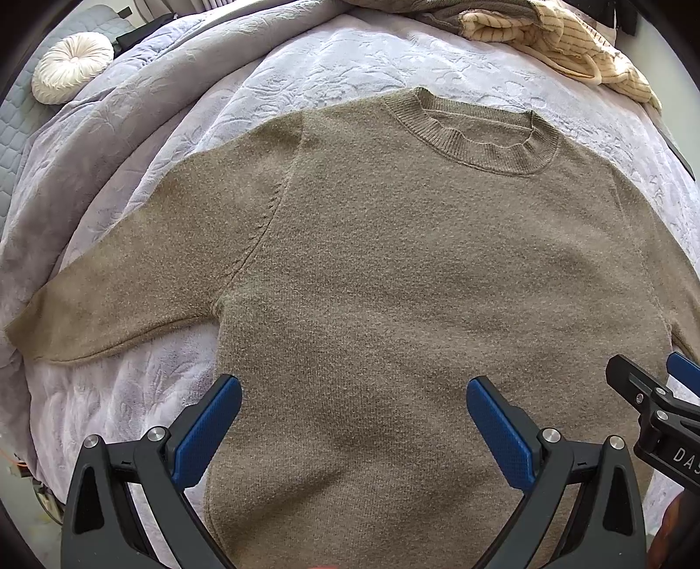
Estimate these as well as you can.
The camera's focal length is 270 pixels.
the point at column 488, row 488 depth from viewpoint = 13 centimetres
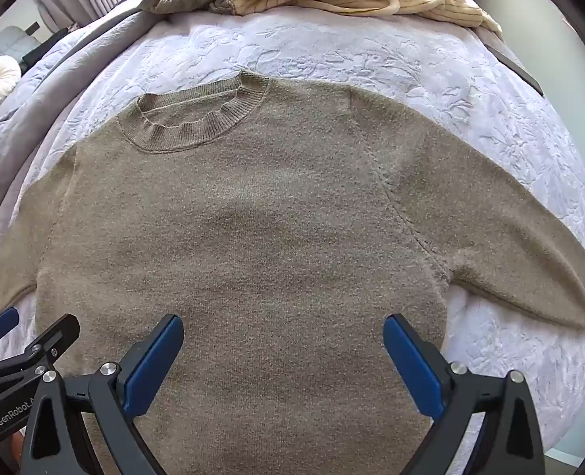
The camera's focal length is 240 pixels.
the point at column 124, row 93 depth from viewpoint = 24 centimetres
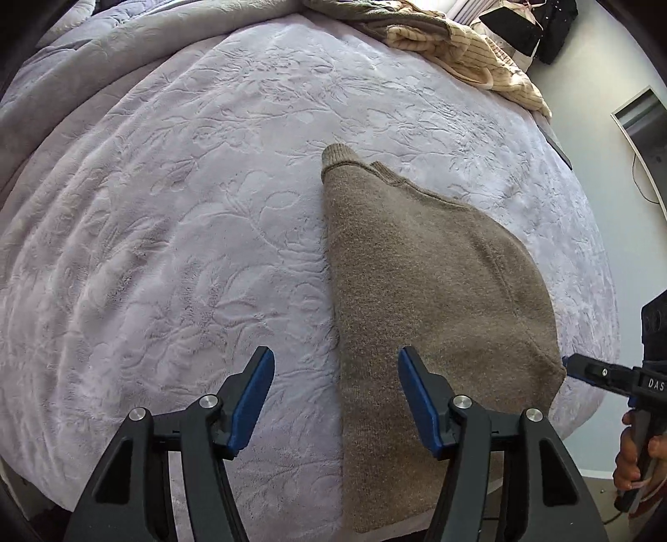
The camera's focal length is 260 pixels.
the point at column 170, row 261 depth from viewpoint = 17 centimetres
